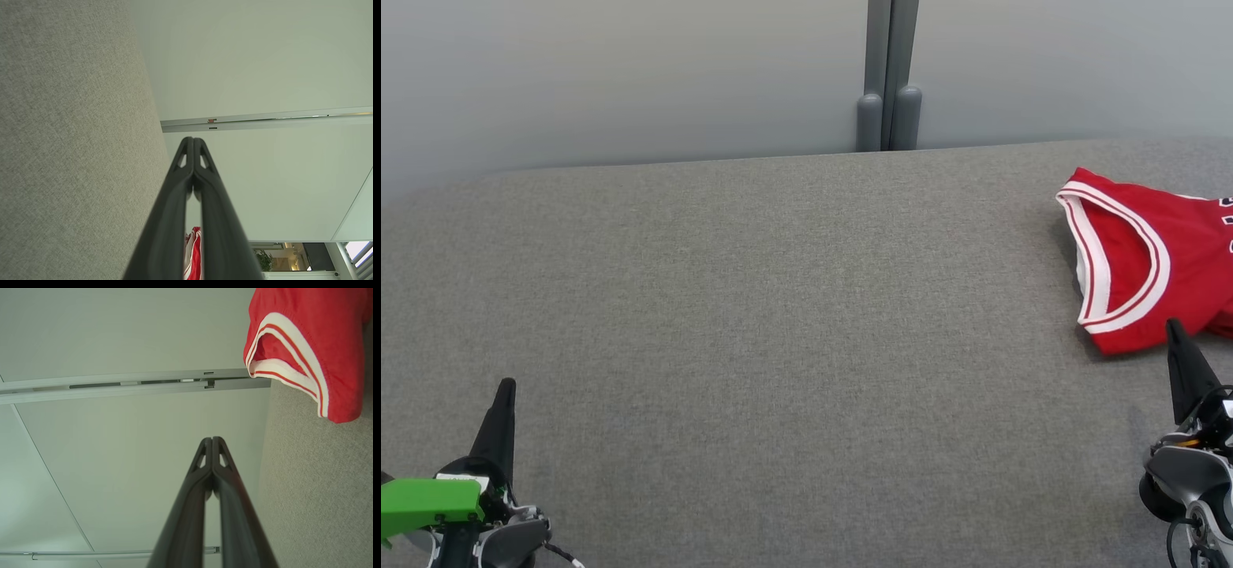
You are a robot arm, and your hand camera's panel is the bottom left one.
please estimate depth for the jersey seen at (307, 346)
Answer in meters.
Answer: About 0.14 m
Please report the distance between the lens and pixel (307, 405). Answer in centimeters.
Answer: About 20 cm
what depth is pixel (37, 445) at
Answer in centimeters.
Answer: About 78 cm
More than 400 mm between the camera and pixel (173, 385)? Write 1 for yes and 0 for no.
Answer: 1
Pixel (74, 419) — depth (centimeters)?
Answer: About 73 cm
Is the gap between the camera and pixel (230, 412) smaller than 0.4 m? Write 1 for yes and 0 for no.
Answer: 0
